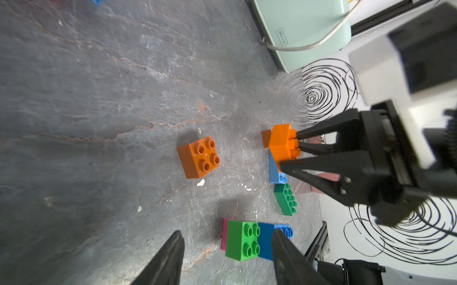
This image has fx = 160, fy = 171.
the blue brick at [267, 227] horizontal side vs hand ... Right.
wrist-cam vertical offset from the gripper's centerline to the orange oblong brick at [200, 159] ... 0.7 centimeters up.
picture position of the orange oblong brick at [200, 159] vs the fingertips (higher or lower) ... Higher.
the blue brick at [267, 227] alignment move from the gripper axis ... 4.4 centimeters right, then 6.5 centimeters down.
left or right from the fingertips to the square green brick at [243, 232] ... Right.
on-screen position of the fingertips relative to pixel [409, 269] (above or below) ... Above.
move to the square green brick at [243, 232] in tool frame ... 1.7 centimeters right, then 5.4 centimeters down, then 4.0 centimeters forward.
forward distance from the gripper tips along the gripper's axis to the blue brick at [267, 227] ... 5.4 centimeters.
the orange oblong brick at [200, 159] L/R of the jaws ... Left.
